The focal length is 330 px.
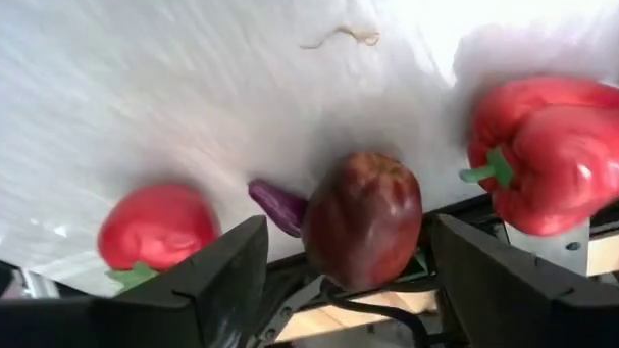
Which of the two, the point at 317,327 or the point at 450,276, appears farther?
the point at 317,327

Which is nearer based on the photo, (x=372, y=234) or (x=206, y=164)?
(x=372, y=234)

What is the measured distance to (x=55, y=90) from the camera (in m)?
0.17

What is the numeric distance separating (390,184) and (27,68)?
0.604ft

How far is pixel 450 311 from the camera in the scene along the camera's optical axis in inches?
7.67

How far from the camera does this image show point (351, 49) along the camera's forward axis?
0.511ft

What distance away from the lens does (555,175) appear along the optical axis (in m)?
0.13

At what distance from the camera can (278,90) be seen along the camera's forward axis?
172mm

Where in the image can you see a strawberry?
[155,229]

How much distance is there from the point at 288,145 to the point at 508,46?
124mm

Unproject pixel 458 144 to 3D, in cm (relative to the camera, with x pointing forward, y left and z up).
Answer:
(19.9, -9.1, 1.8)

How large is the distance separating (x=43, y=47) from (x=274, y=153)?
0.396 ft

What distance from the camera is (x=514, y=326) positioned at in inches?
2.60

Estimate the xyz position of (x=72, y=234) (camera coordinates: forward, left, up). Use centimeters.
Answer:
(26.8, 18.7, -4.8)

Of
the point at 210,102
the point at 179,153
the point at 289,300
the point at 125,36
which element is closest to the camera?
the point at 125,36

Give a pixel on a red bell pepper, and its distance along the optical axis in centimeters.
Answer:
[546,153], 13.3 centimeters

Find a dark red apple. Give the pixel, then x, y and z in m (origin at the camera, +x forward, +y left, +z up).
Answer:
(362, 218), at (0.161, -0.026, -0.022)

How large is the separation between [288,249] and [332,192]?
0.13m

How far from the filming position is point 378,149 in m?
0.20

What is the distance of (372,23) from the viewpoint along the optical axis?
0.482ft
